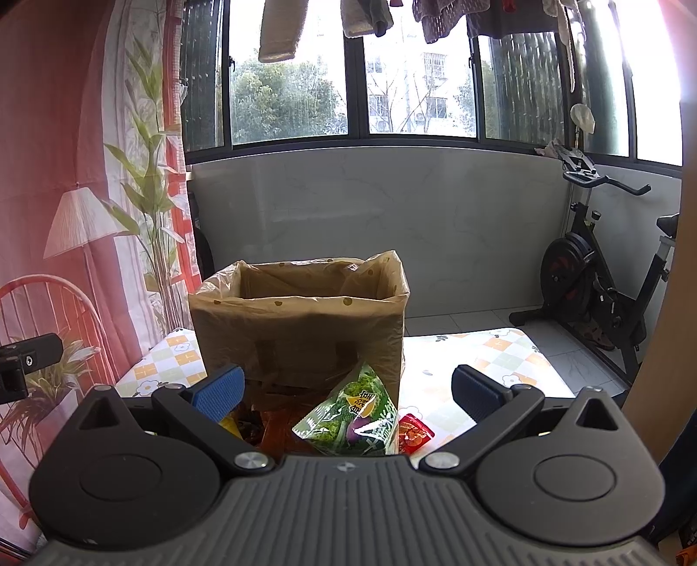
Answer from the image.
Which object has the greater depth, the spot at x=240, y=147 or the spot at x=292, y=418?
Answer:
The spot at x=240, y=147
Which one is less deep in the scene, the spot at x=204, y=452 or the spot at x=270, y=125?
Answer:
The spot at x=204, y=452
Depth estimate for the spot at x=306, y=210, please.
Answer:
Approx. 167 centimeters
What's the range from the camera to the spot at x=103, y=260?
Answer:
Approx. 59 centimeters
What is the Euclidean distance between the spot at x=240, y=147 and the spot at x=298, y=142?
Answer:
Approx. 33 centimeters
